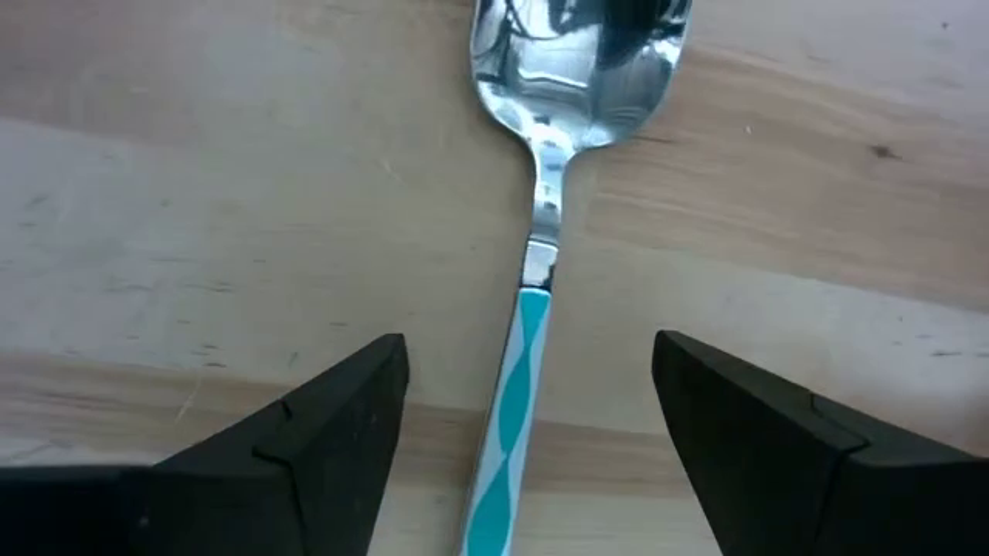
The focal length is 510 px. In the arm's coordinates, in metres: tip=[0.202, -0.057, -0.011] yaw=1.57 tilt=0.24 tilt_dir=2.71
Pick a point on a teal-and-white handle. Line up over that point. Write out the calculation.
Teal-and-white handle: at (518, 403)
Where the gripper would land: (540, 362)
Offset right in the image ~ -0.005 m
Offset up in the image ~ -0.009 m
Image right, in the arm's axes = (cos(yaw), sin(yaw)) = (cos(1.57), sin(1.57)) = (0.001, 1.000)
Image up, in the arm's axes = (-sin(yaw), cos(yaw)) = (-1.000, 0.001)
Move = offset right * image right + offset up * image up = -0.005 * (0.001, 1.000) + (-0.009) * (-1.000, 0.001) = (0.009, -0.005) m
New position = tip + move = (0.202, -0.057) + (0.009, -0.005) = (0.211, -0.062) m
Distance to move = sqrt(0.009**2 + (-0.005)**2) = 0.010 m
Lined up already (within 0.02 m)? 0.010 < 0.02, so yes
